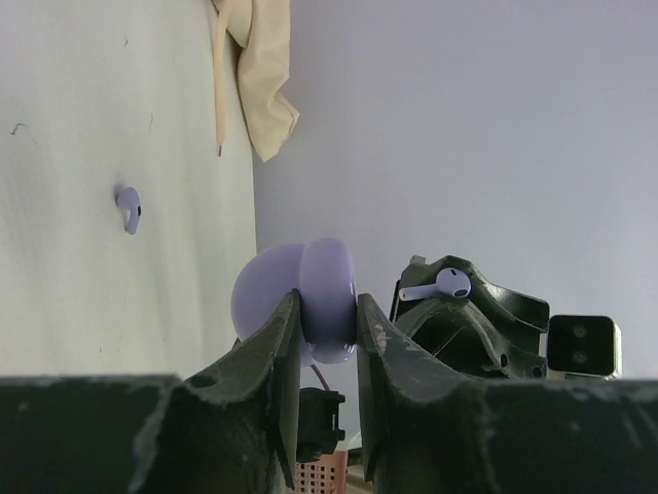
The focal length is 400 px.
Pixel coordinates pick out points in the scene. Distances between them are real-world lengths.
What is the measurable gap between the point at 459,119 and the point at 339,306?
0.660m

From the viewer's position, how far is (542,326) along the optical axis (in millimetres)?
260

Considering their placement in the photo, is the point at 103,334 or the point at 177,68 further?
the point at 177,68

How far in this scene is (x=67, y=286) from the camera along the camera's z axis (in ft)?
0.706

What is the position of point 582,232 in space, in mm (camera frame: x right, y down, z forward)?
(472, -27, 759)

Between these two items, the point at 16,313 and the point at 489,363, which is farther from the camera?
the point at 489,363

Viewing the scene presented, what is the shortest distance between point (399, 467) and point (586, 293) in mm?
879

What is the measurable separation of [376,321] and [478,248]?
2.342 ft

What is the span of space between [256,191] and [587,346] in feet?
1.976

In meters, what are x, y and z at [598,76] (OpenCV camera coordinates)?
(0.454, -0.292, 0.683)

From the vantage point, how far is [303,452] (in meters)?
0.501

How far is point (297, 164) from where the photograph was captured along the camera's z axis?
736 mm

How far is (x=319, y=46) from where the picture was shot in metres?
0.680

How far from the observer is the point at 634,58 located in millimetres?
673

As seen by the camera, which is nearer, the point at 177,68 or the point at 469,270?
the point at 469,270

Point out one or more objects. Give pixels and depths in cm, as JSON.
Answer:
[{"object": "lavender charging case", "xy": [309, 279], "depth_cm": 13.8}]

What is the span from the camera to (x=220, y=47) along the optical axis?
45.5 centimetres

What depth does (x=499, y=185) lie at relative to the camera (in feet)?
2.423
